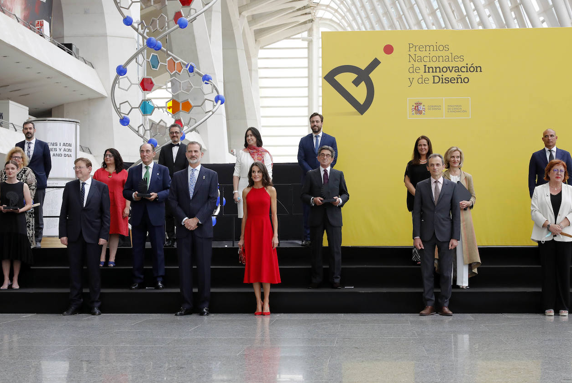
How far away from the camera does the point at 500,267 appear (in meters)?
7.66

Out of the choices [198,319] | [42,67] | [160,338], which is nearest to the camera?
[160,338]

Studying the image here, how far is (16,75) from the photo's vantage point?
1679cm

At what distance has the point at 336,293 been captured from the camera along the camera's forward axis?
718cm

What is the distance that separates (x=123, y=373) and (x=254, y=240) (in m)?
2.89

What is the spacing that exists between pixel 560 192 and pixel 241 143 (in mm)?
30655

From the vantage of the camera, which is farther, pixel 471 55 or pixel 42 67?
pixel 42 67

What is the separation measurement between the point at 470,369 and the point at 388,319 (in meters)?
2.42

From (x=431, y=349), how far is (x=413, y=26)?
970 inches

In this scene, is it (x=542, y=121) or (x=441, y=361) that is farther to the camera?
(x=542, y=121)

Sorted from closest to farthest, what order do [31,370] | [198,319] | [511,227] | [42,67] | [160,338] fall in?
[31,370], [160,338], [198,319], [511,227], [42,67]

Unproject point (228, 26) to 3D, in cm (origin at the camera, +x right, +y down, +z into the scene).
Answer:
(-320, -920, 3580)

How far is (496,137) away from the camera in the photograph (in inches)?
342

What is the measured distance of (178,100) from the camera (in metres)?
11.7

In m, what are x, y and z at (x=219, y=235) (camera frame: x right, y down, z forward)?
(-1.14, 0.75, 11.02)

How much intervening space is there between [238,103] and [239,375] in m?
32.6

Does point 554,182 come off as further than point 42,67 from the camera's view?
No

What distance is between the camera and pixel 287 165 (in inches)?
430

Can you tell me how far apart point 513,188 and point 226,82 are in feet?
95.1

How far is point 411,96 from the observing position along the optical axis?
8.73 m

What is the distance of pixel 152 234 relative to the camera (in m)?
7.41

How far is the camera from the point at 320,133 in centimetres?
826

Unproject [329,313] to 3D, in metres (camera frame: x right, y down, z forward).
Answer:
(0.48, 1.35, 7.11)
